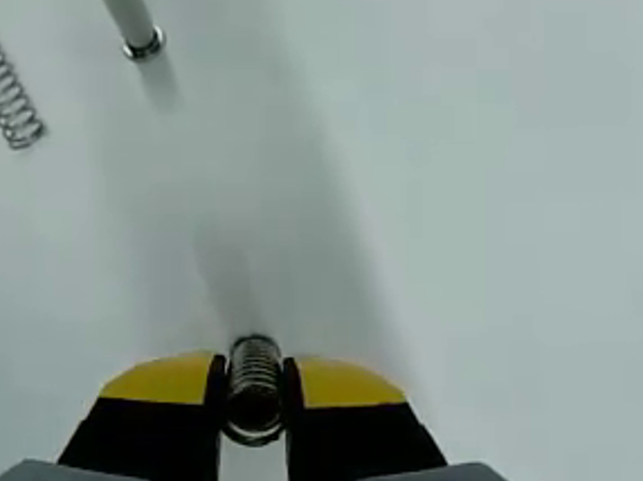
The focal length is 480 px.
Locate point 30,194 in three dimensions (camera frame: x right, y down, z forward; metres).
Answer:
(-0.106, -0.014, 0.151)

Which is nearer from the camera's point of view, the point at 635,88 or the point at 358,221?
the point at 358,221

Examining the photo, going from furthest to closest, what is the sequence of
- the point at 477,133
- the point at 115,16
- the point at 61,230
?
the point at 477,133 > the point at 61,230 > the point at 115,16

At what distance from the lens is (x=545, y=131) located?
18.1cm

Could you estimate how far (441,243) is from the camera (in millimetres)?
172

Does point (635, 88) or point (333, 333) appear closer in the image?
point (333, 333)

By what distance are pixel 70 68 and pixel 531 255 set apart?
0.20 m

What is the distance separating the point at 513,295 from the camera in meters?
0.18

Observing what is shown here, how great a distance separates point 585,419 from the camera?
0.18 metres

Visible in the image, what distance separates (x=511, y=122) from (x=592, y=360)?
0.11 m

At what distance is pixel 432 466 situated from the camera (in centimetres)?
7.3

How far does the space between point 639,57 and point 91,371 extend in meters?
0.28

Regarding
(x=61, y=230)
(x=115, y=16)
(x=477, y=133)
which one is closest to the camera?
(x=115, y=16)

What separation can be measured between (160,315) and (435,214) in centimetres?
10.4

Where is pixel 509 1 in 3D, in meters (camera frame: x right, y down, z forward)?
(0.089, -0.101, 0.183)

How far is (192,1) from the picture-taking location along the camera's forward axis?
0.16 metres

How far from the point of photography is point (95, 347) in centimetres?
15.3

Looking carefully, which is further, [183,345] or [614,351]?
[614,351]

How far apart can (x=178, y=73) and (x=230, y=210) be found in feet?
0.18

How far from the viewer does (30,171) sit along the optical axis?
15.2 centimetres

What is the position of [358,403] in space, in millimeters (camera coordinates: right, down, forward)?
(8, 33, 93)

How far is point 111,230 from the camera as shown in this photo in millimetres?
156

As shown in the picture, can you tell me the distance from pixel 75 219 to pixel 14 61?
72 mm
